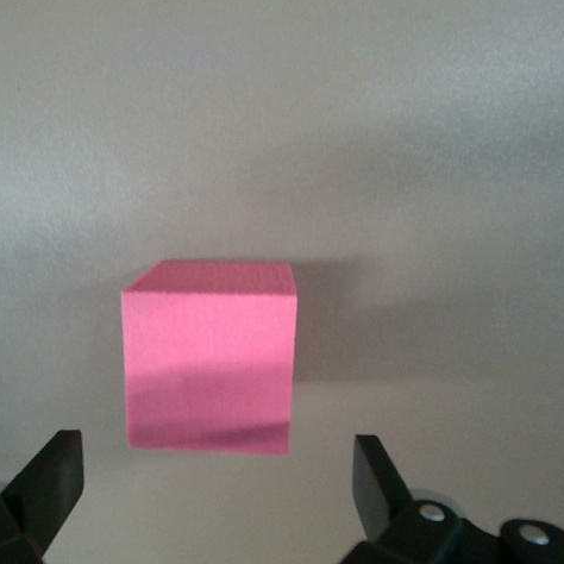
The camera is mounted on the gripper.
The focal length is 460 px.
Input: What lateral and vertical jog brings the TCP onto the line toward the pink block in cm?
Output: 0.3 cm to the left, then 4.9 cm up
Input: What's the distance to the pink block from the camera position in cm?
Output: 15.4 cm
